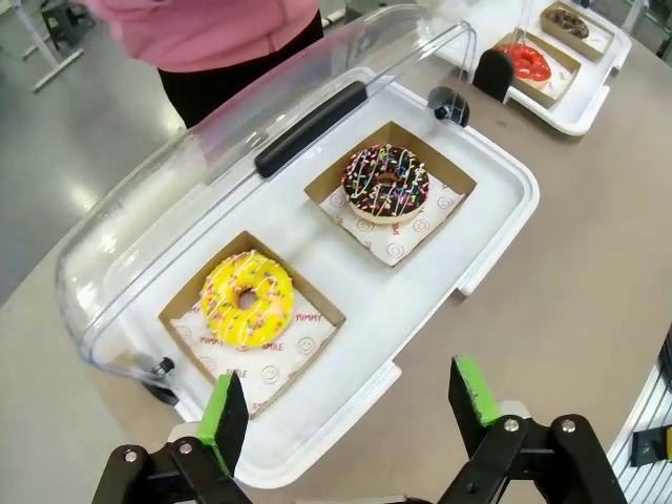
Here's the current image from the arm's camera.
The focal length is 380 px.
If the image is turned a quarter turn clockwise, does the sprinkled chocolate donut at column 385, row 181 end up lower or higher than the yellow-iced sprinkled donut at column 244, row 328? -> Lower.
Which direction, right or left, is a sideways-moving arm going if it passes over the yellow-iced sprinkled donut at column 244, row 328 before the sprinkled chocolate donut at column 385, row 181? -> Right.
